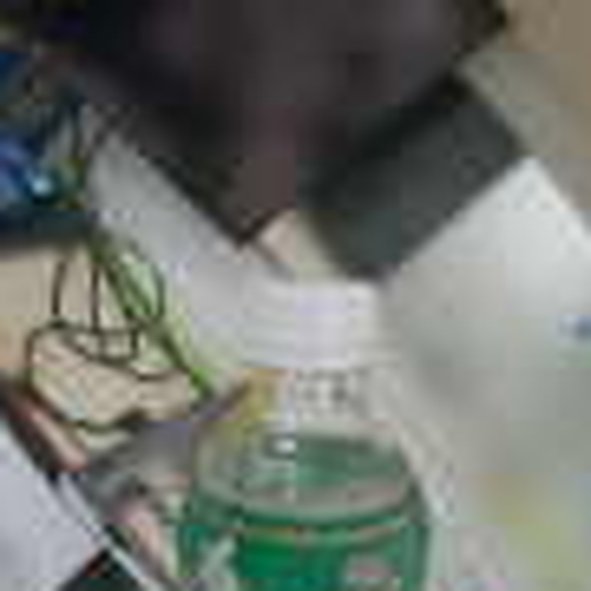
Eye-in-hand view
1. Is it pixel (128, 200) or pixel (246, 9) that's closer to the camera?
Pixel (246, 9).
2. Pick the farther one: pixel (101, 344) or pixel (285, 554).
Pixel (101, 344).
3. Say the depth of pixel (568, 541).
517 mm.
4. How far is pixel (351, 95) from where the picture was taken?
457 mm.
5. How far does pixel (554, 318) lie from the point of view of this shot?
506 mm.
